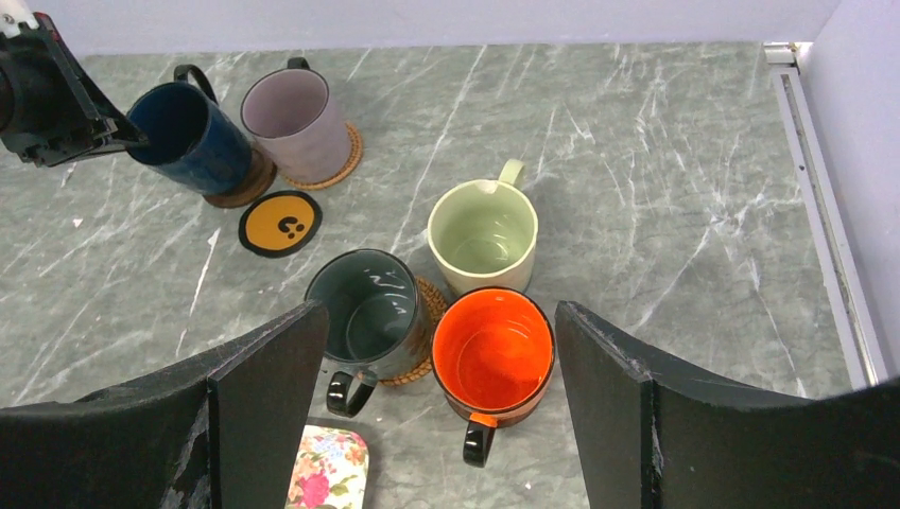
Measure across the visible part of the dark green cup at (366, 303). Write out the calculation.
Real span ≈ 10.3 cm
Opposite edges: (356, 250), (381, 379)
Span in the image = √((381 − 356)² + (379 − 250)²) = 131 px
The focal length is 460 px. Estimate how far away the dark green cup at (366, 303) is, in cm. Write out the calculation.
Depth = focal length × real span ÷ span in the image = 460 × 10.3 ÷ 131 = 36.2 cm
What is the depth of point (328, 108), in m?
0.440
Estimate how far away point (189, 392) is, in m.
0.076
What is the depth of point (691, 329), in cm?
40.4
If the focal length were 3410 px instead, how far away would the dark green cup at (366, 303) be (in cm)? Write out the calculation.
Depth = focal length × real span ÷ span in the image = 3410 × 10.3 ÷ 131 = 268.1 cm
